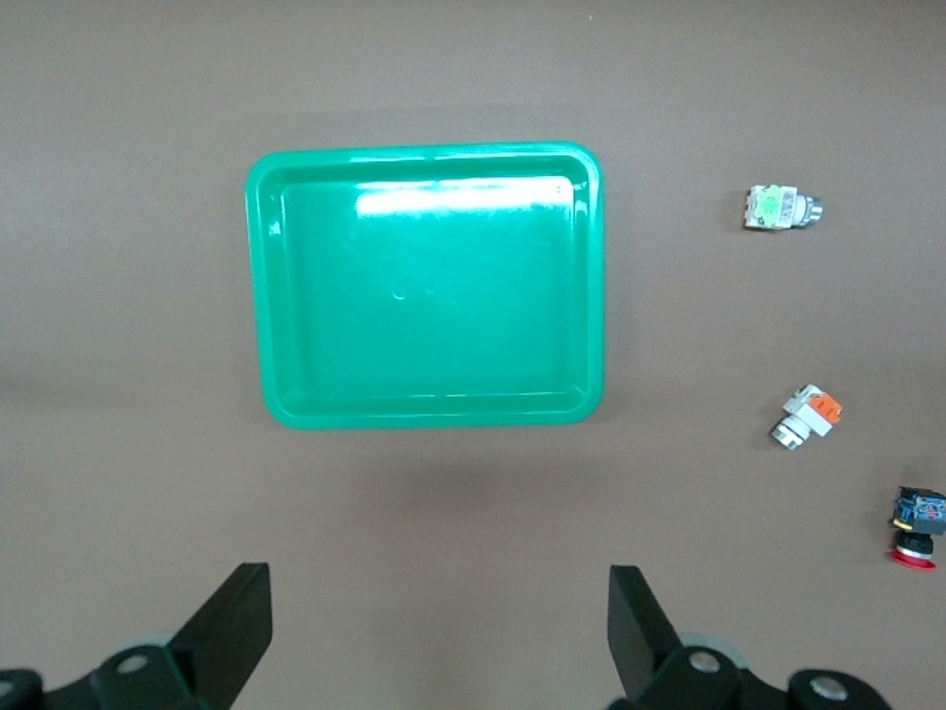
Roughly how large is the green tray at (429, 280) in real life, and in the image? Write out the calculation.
Real size: about 32.7 cm
Edges: (255, 292), (602, 281)
Size in pixels = sqrt((602 - 255)^2 + (292 - 281)^2) = 347 px
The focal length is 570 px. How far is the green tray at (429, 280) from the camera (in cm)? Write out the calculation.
Depth = focal length * real size / size in pixels = 570 * 32.7 / 347 = 53.7 cm
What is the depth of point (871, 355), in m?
0.567
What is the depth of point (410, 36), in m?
0.531
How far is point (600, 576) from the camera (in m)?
0.612
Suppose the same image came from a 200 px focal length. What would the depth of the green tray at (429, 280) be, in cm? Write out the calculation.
Depth = focal length * real size / size in pixels = 200 * 32.7 / 347 = 18.8 cm
